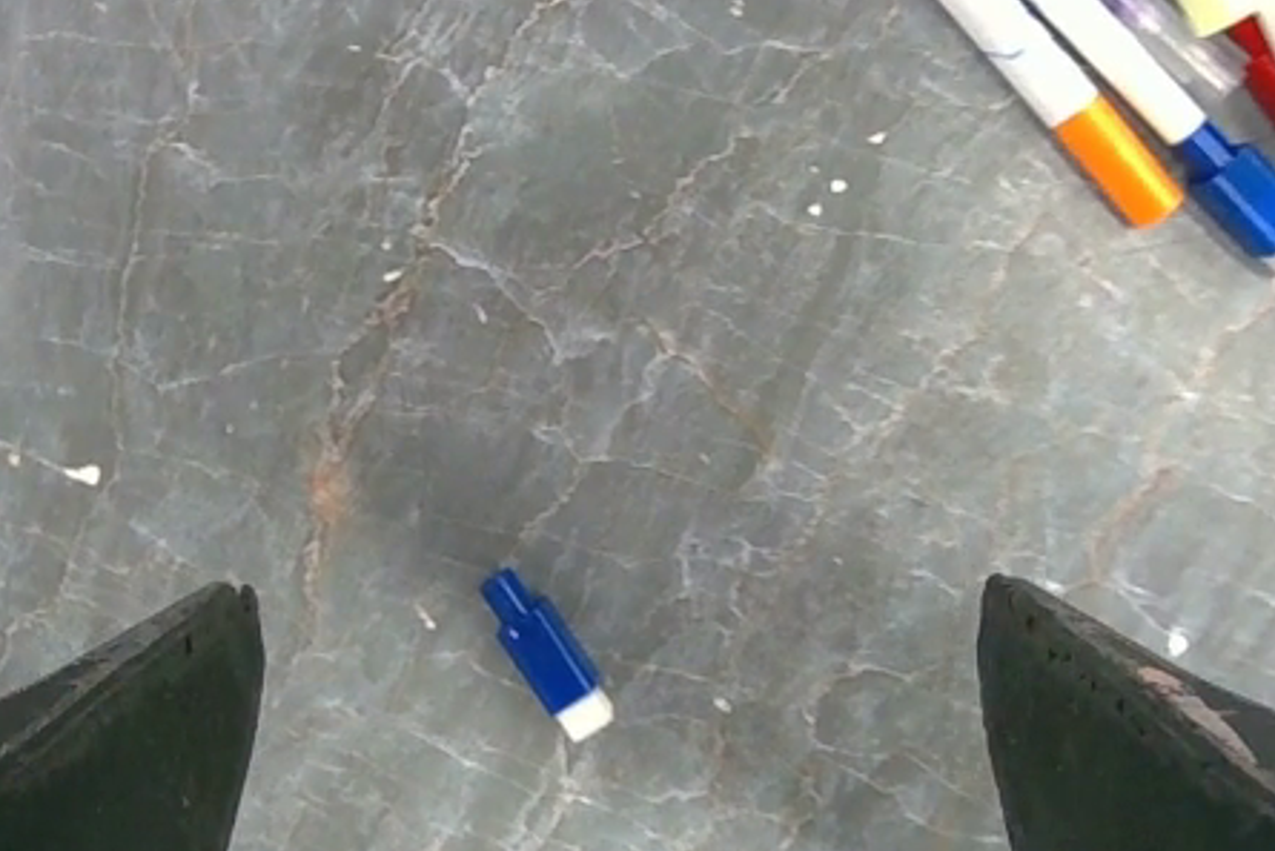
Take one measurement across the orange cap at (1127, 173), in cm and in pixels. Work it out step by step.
Real size ≈ 3.0 cm
Opposite edges: (1077, 113), (1163, 216)
Apparent size = √((1163 - 1077)² + (216 - 113)²) = 134 px
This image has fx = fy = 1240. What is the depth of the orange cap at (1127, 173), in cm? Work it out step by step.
Distance from the camera = focal length · real size / apparent size = 1240 · 3.0 / 134 = 27.8 cm
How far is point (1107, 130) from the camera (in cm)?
26.6
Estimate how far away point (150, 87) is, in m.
0.28
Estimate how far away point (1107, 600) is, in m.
0.29
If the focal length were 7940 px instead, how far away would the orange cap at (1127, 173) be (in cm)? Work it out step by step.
Distance from the camera = focal length · real size / apparent size = 7940 · 3.0 / 134 = 177.8 cm
